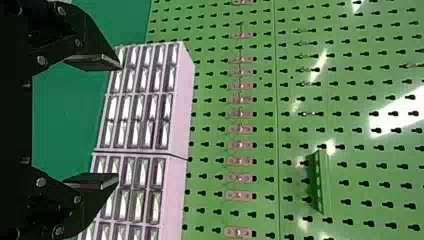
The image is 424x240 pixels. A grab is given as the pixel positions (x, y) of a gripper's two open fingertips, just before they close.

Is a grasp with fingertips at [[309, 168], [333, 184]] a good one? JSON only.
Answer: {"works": true}

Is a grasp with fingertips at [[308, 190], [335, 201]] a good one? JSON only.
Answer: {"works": true}

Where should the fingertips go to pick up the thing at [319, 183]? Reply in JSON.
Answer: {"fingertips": [[309, 176], [332, 179]]}

